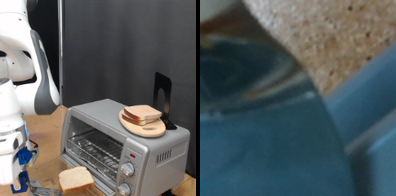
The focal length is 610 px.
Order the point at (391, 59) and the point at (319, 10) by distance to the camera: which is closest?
point at (391, 59)
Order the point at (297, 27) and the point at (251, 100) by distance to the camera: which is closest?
point at (251, 100)
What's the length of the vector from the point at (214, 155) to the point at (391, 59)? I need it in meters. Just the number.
0.062
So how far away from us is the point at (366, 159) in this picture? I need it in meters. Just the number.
0.092
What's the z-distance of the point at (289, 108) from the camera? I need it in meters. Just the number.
0.080
